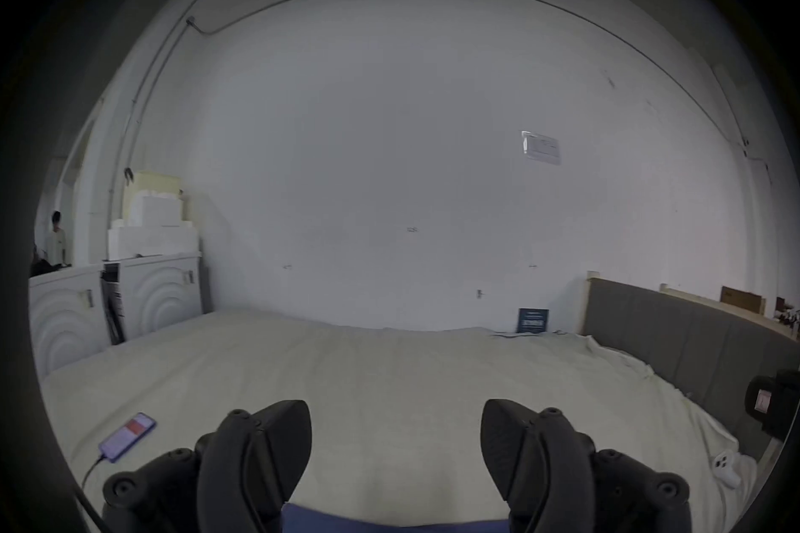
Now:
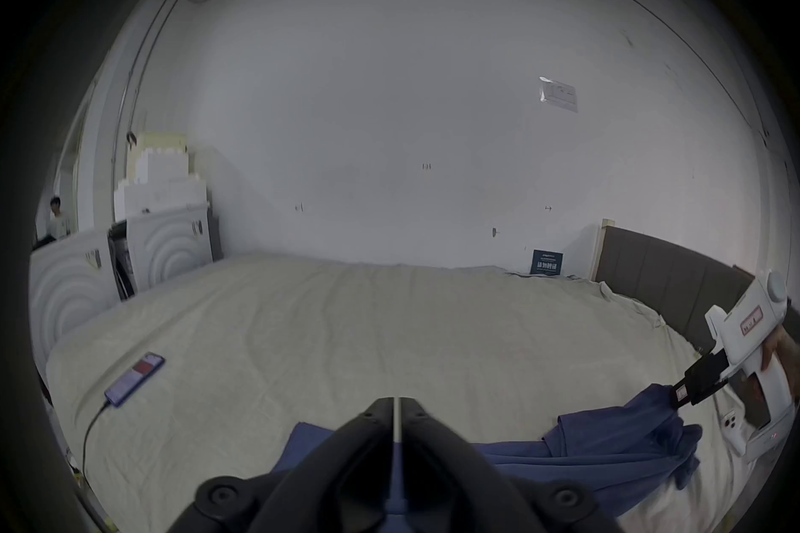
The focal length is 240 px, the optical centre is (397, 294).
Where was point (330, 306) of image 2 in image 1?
[316, 378]
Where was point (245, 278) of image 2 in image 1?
[233, 339]
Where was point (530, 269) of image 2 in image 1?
[515, 328]
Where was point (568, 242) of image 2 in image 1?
[553, 298]
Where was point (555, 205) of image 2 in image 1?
[540, 262]
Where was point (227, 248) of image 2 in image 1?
[217, 300]
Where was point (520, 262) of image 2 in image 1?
[506, 321]
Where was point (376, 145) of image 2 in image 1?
[364, 207]
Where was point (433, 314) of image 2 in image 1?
[416, 388]
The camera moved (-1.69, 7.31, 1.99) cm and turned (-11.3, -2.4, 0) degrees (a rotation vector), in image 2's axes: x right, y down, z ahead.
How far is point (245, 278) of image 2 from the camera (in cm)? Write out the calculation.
Same point in image 1: (233, 339)
Lens distortion: too large to triangulate
Estimated depth ≈ 79.6 cm
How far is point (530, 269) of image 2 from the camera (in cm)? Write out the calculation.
Same point in image 1: (515, 328)
Lens distortion: too large to triangulate
Estimated depth ≈ 109.6 cm
